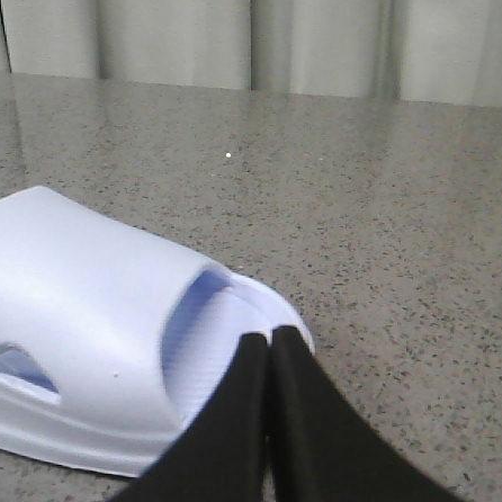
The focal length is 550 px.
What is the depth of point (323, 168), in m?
0.420
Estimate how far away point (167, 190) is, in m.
0.364
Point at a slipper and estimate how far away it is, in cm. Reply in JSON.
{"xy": [72, 335], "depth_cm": 16.7}
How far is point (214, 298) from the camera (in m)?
0.225
